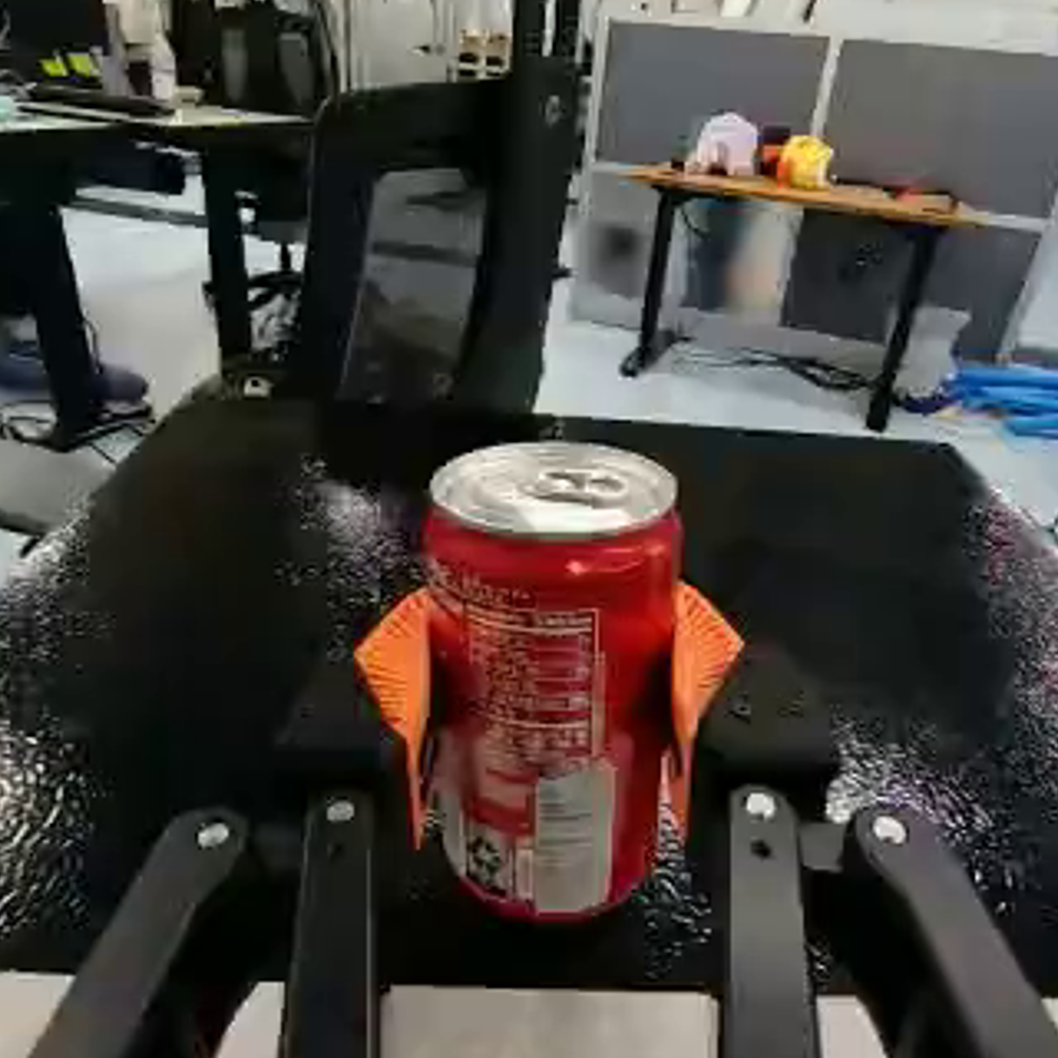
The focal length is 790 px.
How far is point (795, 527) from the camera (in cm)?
38.9
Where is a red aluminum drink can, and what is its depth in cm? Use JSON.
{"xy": [553, 537], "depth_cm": 15.8}
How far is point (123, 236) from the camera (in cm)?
423.1
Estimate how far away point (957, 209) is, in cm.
254.5
